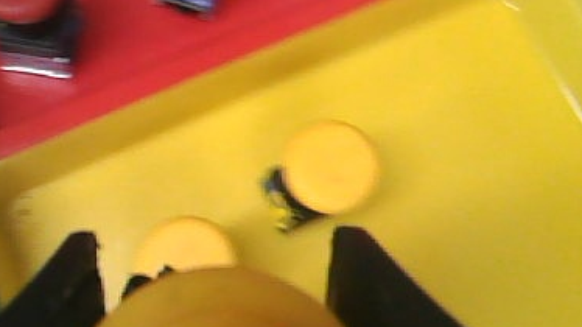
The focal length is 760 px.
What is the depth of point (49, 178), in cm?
36.2
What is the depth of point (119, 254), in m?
0.356
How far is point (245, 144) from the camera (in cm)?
38.1
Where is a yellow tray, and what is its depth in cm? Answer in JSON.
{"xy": [546, 198], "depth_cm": 38.2}
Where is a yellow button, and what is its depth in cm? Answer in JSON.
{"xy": [329, 161], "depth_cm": 30.4}
